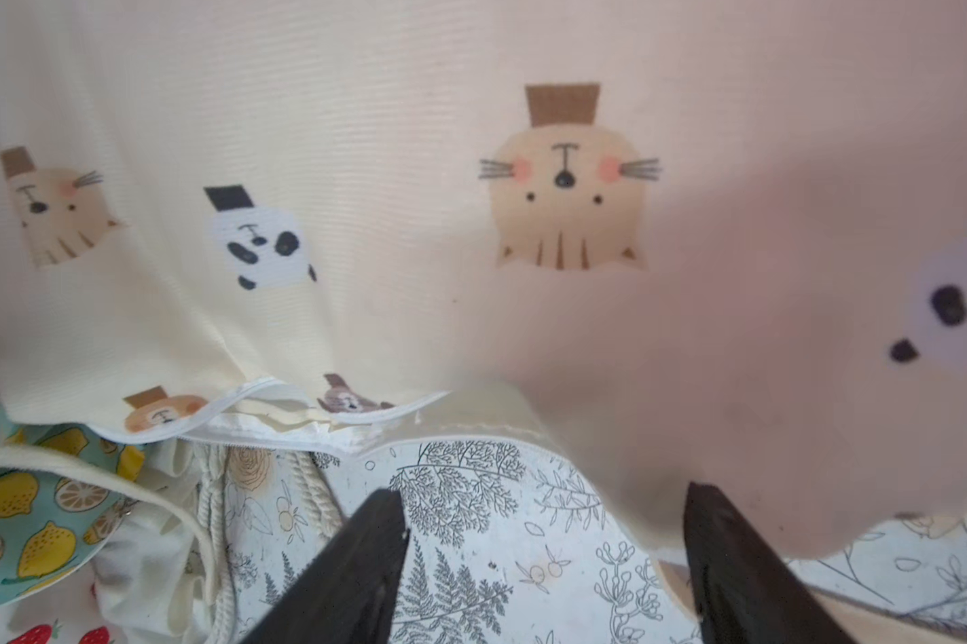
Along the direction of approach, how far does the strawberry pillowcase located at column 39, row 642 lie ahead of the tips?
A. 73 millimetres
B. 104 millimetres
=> A
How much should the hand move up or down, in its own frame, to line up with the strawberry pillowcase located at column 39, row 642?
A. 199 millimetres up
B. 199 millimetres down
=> B
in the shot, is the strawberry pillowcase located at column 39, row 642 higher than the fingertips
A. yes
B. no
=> B
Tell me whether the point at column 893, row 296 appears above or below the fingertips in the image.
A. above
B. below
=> A
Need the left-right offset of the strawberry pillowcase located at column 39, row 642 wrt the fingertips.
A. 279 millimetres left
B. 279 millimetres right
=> A
